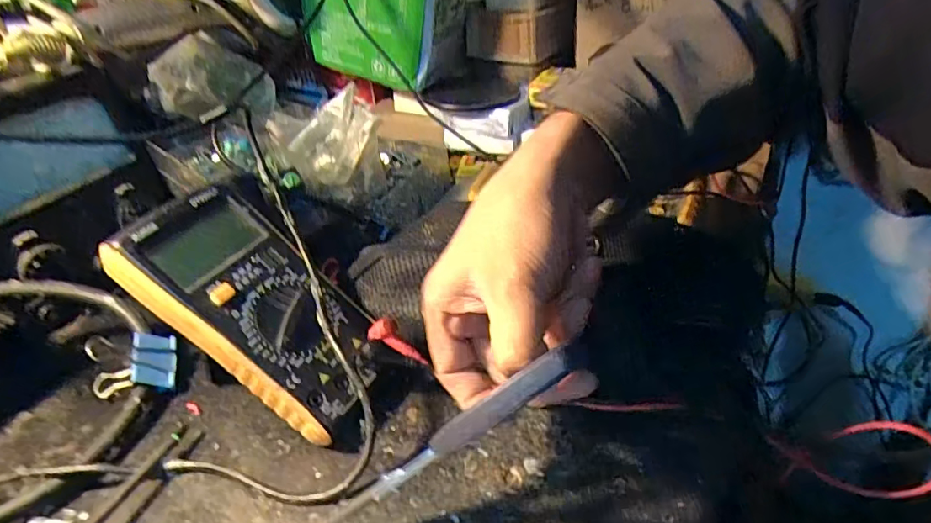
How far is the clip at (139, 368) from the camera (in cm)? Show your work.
Opposite edges: (83, 349), (177, 349)
Actual span ≈ 6.5 cm
Span in pixels = 177 − 83 = 94 px
Focal length ≈ 540 px
Depth = focal length × actual span ÷ span in pixels = 540 × 6.5 ÷ 94 = 37.3 cm
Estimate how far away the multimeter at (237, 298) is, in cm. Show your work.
Opposite edges: (102, 242), (334, 442)
Actual span ≈ 18.5 cm
Span in pixels = √((334 − 102)² + (442 − 242)²) = 306 px
Depth = focal length × actual span ÷ span in pixels = 540 × 18.5 ÷ 306 = 32.6 cm
